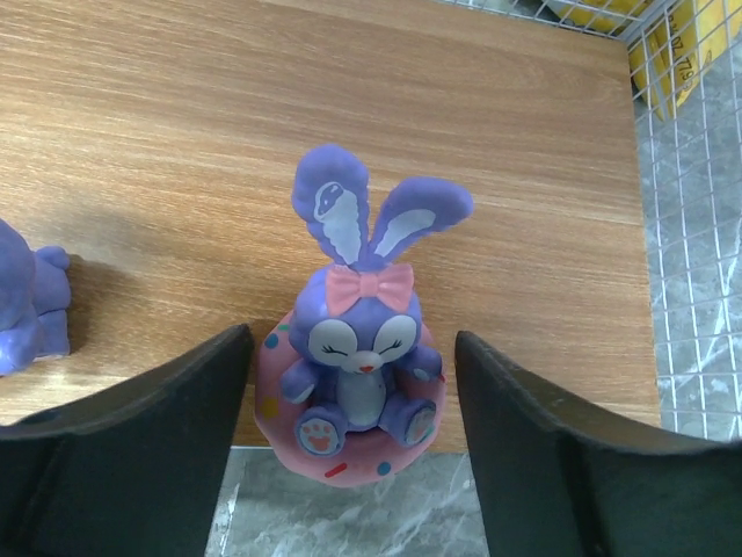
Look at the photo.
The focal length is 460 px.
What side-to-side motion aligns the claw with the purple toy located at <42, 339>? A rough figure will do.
9 centimetres to the left
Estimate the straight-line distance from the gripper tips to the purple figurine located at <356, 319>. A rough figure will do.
approx. 4 centimetres
